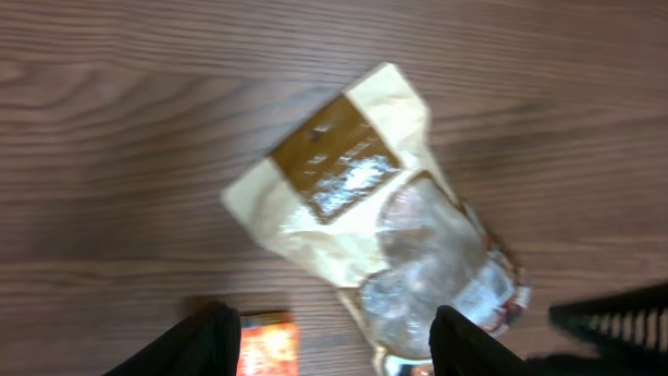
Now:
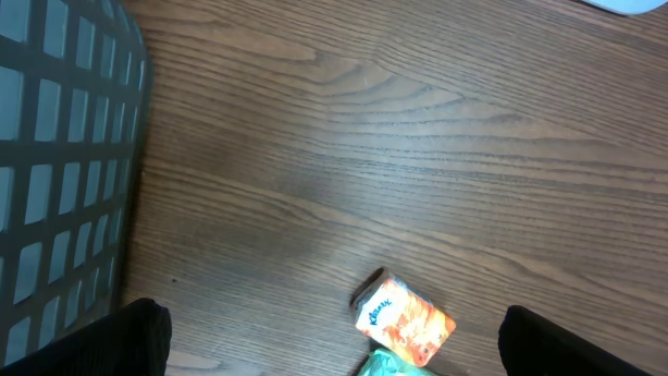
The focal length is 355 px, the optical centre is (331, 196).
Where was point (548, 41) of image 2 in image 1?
out of view
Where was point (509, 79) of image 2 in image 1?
[299, 45]
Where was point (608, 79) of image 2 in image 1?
[415, 21]
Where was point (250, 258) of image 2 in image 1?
[31, 354]
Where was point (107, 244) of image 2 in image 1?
out of view
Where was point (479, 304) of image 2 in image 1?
[341, 313]
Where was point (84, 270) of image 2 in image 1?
out of view
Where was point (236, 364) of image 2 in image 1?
out of view
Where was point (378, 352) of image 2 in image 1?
out of view
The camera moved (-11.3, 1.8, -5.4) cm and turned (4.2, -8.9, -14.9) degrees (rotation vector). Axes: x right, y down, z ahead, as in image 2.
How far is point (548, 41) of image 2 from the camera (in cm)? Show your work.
Same point in image 1: out of view, so can't triangulate
Estimated depth ≈ 30.3 cm
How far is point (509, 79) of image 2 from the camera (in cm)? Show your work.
Same point in image 1: (299, 45)
Lens distortion: small
Corrected for the turn = (299, 45) rotated by (-4.2, 8.9, 14.9) degrees = (390, 78)
Shift in x = 390 - 509 = -119 px
Pixels from centre = 390 - 331 = 59 px
Depth = (focal length × move right - pixels from centre × move ahead) / shift = (355 × (-11.3) - 59 × (-5.4)) / (-119) = (-4011.5 - (-318.6)) / (-119) = -3692.9 / (-119) = 31.0 cm
